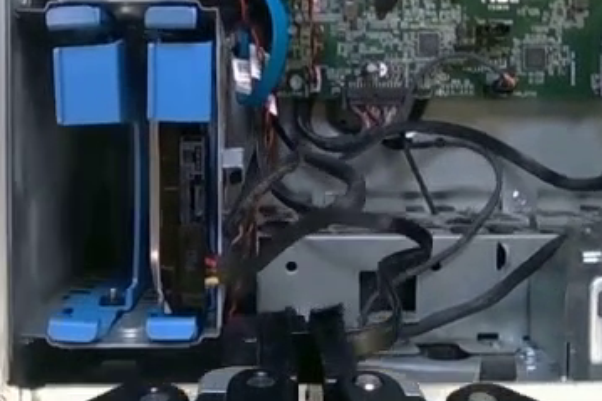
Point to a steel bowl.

not in frame

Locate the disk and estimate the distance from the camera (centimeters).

column 192, row 187, 23 centimetres

